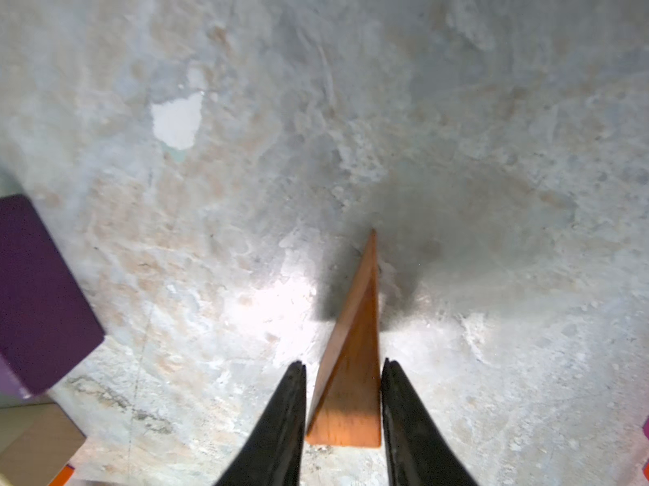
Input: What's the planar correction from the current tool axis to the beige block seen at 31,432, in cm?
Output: It's 14.4 centimetres left and 4.4 centimetres down.
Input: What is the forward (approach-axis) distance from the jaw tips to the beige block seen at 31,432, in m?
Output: Something like 0.013 metres.
